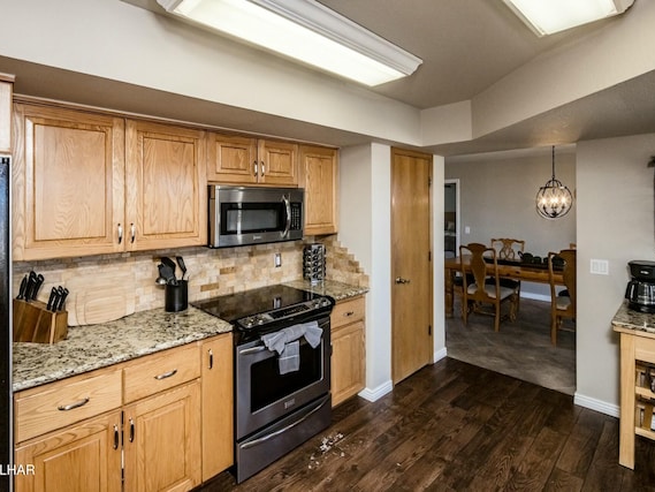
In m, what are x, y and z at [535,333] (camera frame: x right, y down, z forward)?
(2.57, 1.08, 4.68)

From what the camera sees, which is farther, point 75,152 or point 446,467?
point 446,467

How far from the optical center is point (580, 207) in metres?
2.95

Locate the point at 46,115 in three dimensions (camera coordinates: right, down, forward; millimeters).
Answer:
(-1340, -621, 1762)

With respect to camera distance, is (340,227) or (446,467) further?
(340,227)

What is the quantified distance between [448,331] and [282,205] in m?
3.12

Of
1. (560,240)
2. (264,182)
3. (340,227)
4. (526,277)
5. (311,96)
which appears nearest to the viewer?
(311,96)

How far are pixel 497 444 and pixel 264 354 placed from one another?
66.1 inches

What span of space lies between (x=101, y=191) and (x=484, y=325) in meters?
4.65

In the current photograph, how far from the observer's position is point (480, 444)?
2.52 metres

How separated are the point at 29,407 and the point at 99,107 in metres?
1.40

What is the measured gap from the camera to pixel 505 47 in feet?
6.39

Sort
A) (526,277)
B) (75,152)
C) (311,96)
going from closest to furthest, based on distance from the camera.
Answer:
(75,152) → (311,96) → (526,277)

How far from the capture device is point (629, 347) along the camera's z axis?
2.26m

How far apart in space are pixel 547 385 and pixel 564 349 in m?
1.04

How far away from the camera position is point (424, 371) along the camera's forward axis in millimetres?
3637

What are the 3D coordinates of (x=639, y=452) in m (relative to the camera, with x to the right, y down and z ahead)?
(2.01, 1.33, 2.45)

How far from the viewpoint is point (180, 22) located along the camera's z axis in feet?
5.34

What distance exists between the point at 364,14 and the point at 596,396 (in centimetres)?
318

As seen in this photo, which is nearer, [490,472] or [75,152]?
[75,152]

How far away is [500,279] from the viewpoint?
520 cm

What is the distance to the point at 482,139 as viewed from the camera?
287cm

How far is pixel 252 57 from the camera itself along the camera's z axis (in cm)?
191
